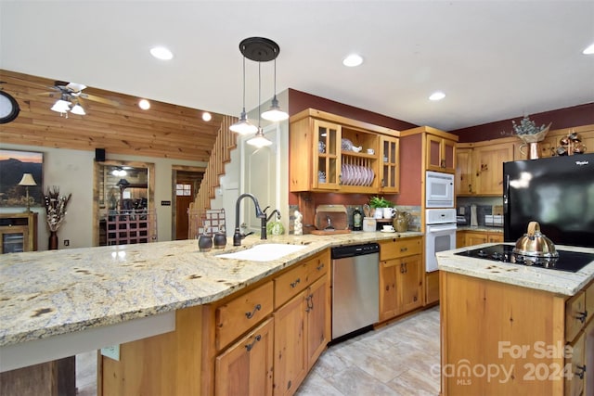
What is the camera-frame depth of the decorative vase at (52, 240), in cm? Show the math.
Edge pixels: (53, 231), (52, 250)
True size across the line of sight ≈ 35.9 cm
Size in pixels = √((53 − 52)² + (250 − 231)²) = 19 px
Focal length ≈ 270 px
Depth = focal length × true size / size in pixels = 270 × 35.9 / 19 = 510.2 cm
